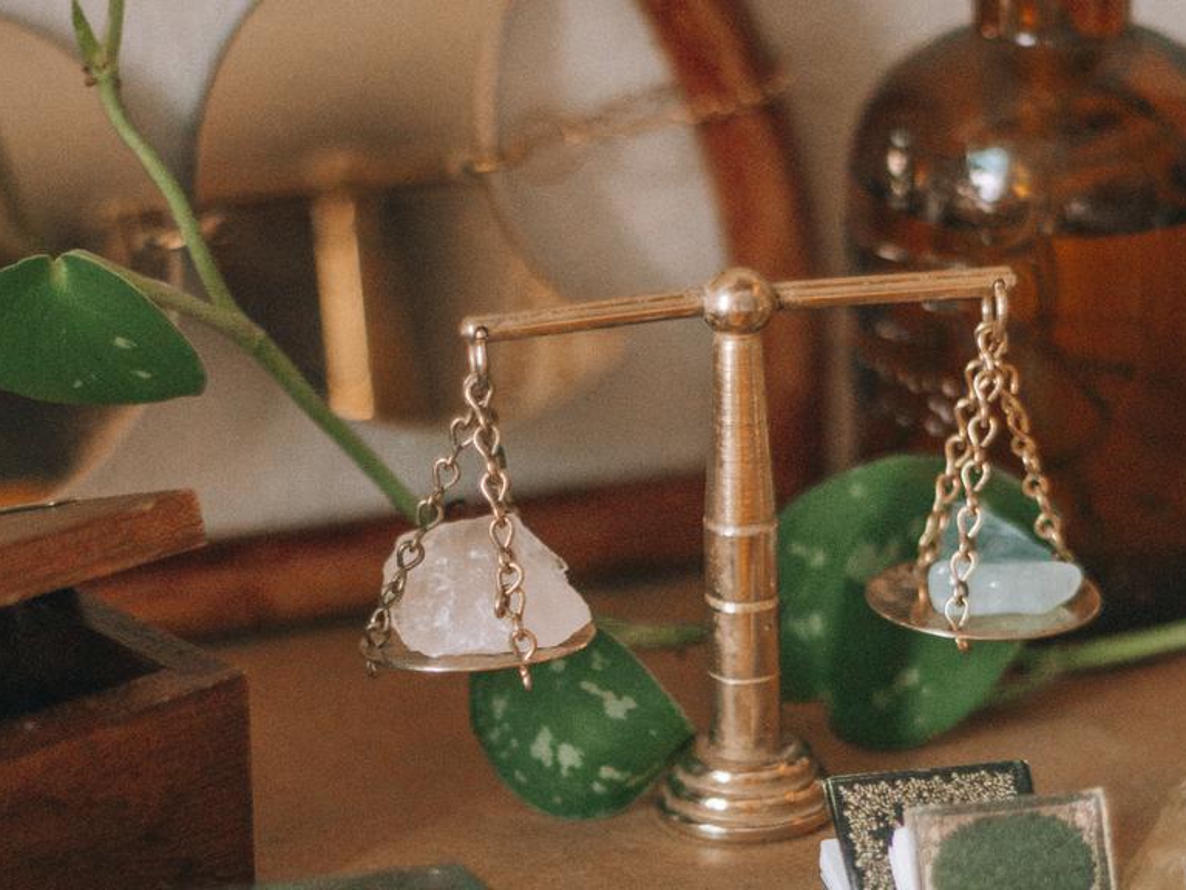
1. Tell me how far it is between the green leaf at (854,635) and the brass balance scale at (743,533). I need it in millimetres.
I'd say 53 mm.
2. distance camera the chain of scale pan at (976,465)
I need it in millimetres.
That's 477 mm.
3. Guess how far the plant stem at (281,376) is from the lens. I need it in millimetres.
Depth: 503 mm.
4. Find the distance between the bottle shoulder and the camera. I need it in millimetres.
Looks like 546 mm.
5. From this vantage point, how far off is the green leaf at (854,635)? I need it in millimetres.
It's 521 mm away.
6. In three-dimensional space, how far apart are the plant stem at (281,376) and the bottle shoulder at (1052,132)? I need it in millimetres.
~166 mm
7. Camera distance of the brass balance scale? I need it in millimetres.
About 478 mm.
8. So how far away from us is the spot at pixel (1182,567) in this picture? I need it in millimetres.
About 576 mm.
